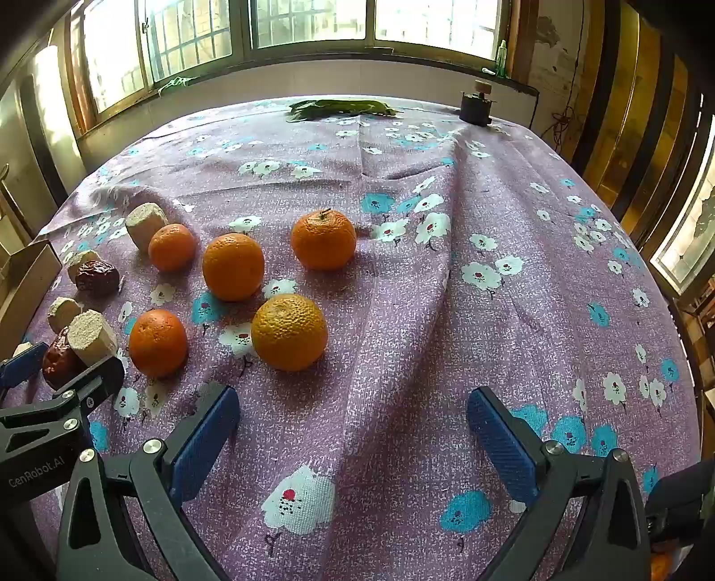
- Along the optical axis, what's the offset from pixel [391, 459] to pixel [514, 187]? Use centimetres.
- by 13.7 centimetres
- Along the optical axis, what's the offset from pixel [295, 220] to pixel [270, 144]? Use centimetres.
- by 11.0 centimetres
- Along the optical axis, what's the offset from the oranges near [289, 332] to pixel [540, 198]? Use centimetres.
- by 12.7 centimetres
